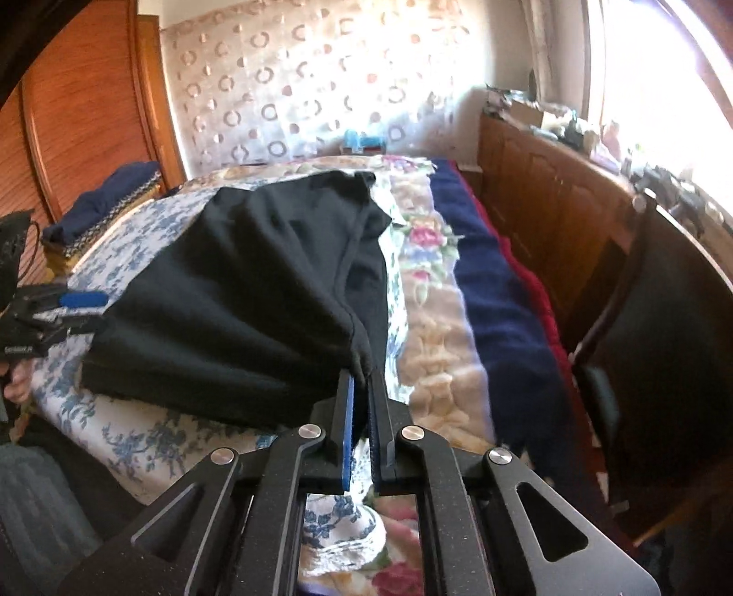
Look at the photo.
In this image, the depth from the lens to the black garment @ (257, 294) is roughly 17 cm.
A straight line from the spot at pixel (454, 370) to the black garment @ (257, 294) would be 38 cm long.
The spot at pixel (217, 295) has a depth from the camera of 18 cm.
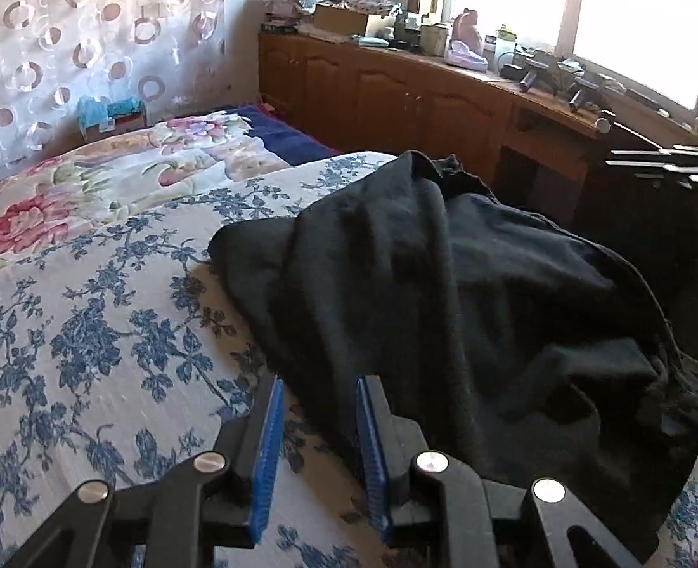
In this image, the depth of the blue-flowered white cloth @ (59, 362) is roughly 19 cm.
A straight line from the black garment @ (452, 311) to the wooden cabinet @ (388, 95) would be 143 cm long.
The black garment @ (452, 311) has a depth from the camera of 20 cm.
